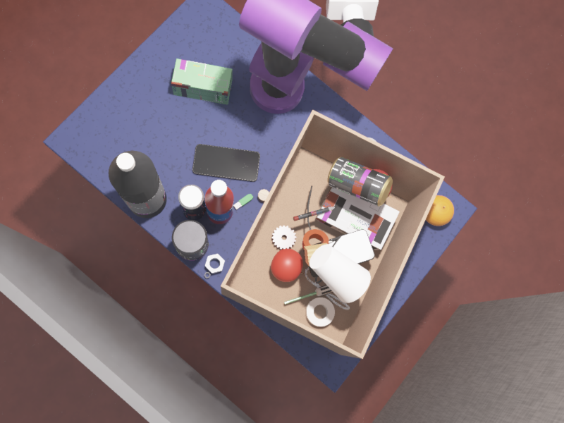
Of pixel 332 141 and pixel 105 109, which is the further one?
pixel 105 109

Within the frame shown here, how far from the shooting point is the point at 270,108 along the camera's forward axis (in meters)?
1.416

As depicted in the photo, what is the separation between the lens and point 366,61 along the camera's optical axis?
1197 mm

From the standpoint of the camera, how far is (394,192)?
4.671 ft

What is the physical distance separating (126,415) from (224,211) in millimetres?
1088

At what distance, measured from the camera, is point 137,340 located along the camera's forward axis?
1.540m

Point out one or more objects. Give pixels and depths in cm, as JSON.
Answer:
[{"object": "can", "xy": [192, 201], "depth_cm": 125.0}, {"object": "cup", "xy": [340, 273], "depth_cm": 117.1}, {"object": "pen", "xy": [314, 213], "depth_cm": 132.4}, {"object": "nut", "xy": [210, 259], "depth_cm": 134.3}]

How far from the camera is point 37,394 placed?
198.8 cm

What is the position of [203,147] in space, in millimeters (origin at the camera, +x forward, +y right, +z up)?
(1406, -183, 149)

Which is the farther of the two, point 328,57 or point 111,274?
point 111,274

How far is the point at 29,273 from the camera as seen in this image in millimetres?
1175

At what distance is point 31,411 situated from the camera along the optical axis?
1976mm

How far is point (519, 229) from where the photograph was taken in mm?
2257

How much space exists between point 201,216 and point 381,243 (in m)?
0.408

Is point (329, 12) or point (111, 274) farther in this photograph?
point (111, 274)

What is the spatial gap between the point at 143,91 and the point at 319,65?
1.043 m

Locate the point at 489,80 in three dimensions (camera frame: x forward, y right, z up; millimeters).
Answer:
(2369, 816, 517)

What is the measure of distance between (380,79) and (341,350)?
4.583 ft
